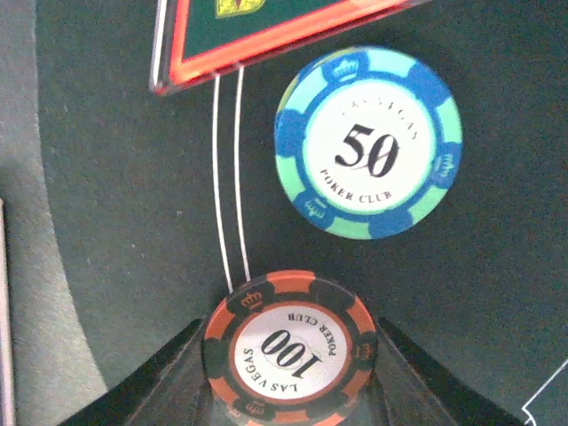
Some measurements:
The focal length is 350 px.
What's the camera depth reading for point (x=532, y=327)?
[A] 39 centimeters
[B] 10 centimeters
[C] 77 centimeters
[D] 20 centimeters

[B] 10 centimeters

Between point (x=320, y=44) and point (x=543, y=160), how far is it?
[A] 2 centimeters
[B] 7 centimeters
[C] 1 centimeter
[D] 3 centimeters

[B] 7 centimeters

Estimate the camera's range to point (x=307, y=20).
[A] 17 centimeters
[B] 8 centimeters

[B] 8 centimeters

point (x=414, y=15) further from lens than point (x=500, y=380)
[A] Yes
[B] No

[B] No

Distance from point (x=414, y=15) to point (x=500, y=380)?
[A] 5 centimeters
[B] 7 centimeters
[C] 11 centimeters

[C] 11 centimeters

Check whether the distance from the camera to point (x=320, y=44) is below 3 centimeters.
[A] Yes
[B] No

[B] No

